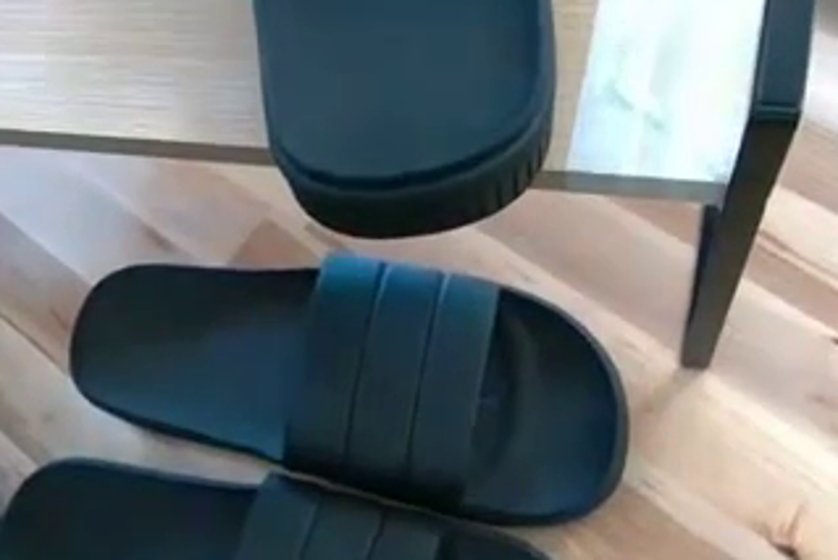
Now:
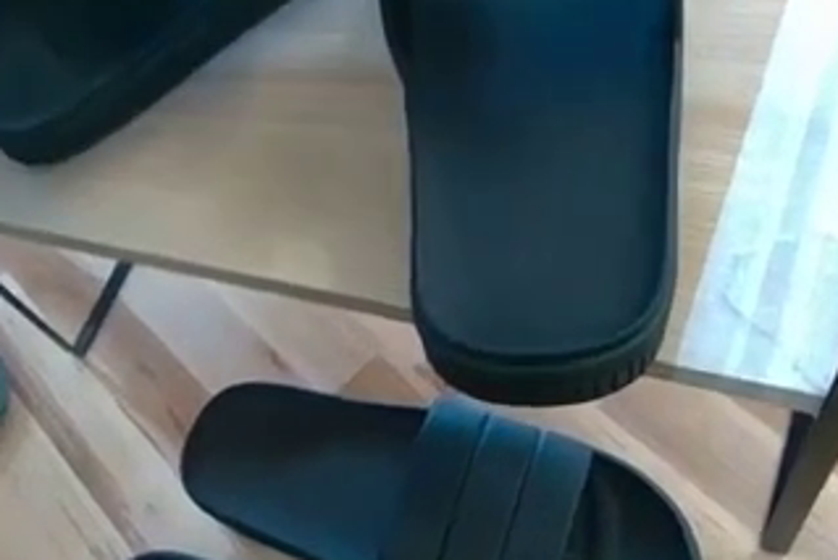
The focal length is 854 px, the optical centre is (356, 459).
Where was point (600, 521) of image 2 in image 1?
[515, 362]
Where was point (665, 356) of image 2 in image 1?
[554, 162]
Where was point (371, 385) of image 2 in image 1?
[262, 251]
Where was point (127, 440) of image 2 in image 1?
[11, 349]
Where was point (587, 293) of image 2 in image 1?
[458, 97]
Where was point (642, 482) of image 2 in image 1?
[556, 315]
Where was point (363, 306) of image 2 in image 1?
[223, 154]
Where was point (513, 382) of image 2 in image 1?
[387, 210]
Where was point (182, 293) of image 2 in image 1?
[43, 179]
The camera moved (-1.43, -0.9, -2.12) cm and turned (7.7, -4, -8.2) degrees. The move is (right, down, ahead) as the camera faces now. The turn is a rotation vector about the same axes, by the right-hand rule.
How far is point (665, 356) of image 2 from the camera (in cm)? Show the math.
Same point in image 1: (554, 162)
Lens distortion: small
With the camera's turn undone = (554, 162) rotated by (-7.7, 4, 8.2) degrees = (642, 315)
Parallax in y = 315 - 356 = -41 px
Pixels from centre = 315 - 459 = -144 px
Depth = (focal length * move down - pixels from centre * move ahead) / parallax = (854 * (-0.9) - (-144) * (-2.12)) / (-41) = (-768.6 - 305.28) / (-41) = -1073.88 / (-41) = 26.2 cm
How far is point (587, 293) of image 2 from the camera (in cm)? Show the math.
Same point in image 1: (458, 97)
Lens distortion: small
With the camera's turn undone = (458, 97) rotated by (-7.7, 4, 8.2) degrees = (554, 243)
Parallax in y = 243 - 293 = -50 px
Pixels from centre = 243 - 459 = -216 px
Depth = (focal length * move down - pixels from centre * move ahead) / parallax = (854 * (-0.9) - (-216) * (-2.12)) / (-50) = (-768.6 - 457.92) / (-50) = -1226.52 / (-50) = 24.5 cm
